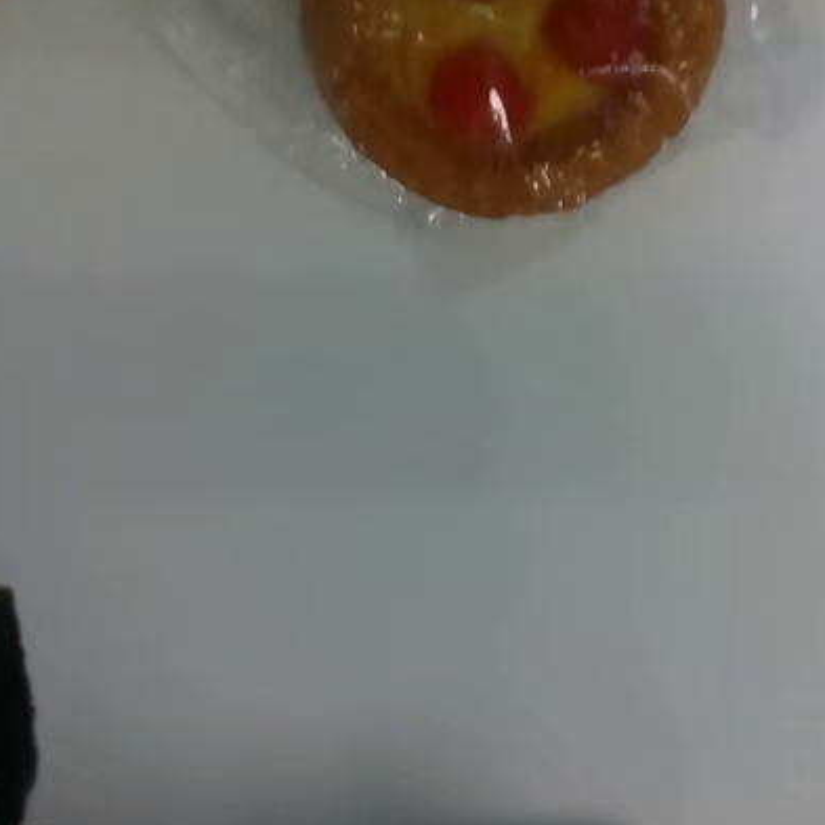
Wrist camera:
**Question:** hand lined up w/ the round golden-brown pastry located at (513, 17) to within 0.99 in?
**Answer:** nope

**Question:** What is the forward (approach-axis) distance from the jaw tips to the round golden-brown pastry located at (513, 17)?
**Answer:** 12 cm

